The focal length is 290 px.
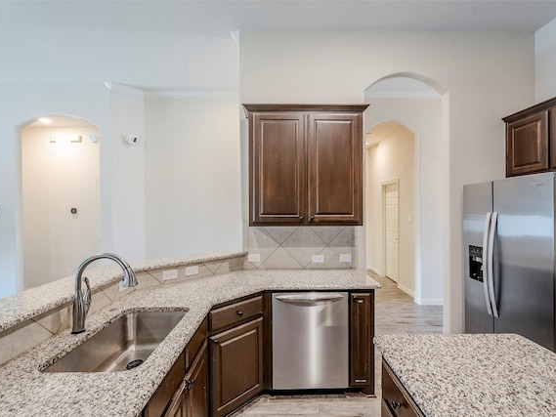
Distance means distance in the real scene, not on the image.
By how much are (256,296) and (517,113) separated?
2772 mm

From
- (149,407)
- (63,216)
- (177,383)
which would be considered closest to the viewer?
(149,407)

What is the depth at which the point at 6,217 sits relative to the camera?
4171 mm

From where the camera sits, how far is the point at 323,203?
2.54 meters

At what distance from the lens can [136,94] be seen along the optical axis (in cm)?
430

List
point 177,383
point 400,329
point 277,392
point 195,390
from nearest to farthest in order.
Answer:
point 177,383
point 195,390
point 277,392
point 400,329

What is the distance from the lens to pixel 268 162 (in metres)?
2.54

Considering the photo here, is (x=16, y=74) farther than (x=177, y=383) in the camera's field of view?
Yes

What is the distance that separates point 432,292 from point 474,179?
7.78 feet

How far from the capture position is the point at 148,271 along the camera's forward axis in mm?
2210

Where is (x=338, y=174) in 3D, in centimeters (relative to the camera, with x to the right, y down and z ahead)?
(54, -31, 254)

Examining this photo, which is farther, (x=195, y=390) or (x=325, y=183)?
(x=325, y=183)

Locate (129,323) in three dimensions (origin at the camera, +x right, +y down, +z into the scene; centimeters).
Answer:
(-90, 70, 175)

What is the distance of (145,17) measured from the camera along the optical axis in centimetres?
264

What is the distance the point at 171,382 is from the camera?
1.22 meters

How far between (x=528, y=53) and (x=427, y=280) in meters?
3.13

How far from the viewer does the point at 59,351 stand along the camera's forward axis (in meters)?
1.27

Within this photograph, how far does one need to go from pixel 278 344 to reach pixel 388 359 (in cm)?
128

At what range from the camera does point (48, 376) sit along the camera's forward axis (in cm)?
108

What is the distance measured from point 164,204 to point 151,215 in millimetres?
251

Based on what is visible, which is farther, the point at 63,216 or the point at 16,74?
the point at 63,216

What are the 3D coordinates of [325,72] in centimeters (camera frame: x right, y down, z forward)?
(47, -134, 281)

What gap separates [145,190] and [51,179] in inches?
93.8
